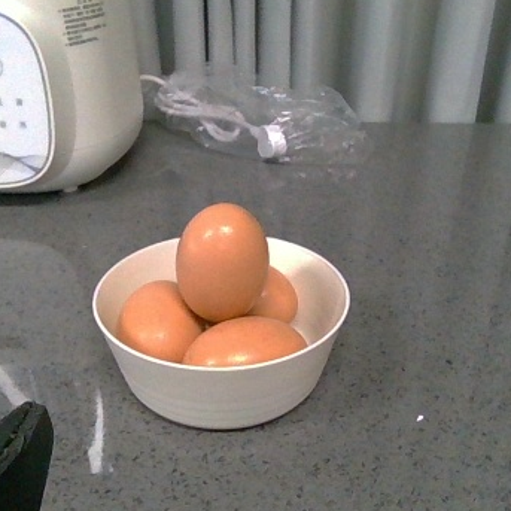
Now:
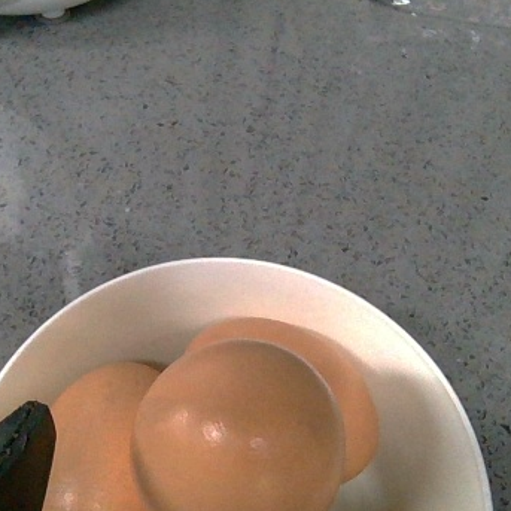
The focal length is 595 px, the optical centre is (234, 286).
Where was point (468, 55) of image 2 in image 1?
[330, 179]
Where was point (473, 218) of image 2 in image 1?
[344, 242]
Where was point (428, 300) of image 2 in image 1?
hidden
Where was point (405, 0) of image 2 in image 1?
[287, 158]
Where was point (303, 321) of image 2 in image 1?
hidden
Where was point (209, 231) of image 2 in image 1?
hidden
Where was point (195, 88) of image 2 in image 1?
[167, 211]
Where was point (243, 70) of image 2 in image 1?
[195, 201]
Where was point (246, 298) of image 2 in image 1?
hidden
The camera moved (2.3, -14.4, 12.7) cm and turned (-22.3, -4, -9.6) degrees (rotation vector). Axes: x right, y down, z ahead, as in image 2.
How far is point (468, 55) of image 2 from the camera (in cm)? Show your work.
Match in image 1: (330, 179)
Lens distortion: small
With the camera's turn undone = (330, 179) rotated by (22.3, 4, 9.6) degrees = (434, -70)
Shift in y = -70 - 55 = -125 px
Pixels from centre = -70 - 286 = -356 px
Depth = (focal length * move down - pixels from centre * move ahead) / shift = (595 * (-14.4) - (-356) * 12.7) / (-125) = (-8568 - (-4521.2)) / (-125) = -4046.8 / (-125) = 32.4 cm
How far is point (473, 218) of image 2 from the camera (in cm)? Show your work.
Match in image 1: (344, 242)
Lens distortion: small
With the camera's turn undone = (344, 242) rotated by (22.3, 4, 9.6) degrees = (430, 14)
Shift in y = 14 - 218 = -204 px
Pixels from centre = 14 - 286 = -272 px
Depth = (focal length * move down - pixels from centre * move ahead) / shift = (595 * (-14.4) - (-272) * 12.7) / (-204) = (-8568 - (-3454.4)) / (-204) = -5113.6 / (-204) = 25.1 cm
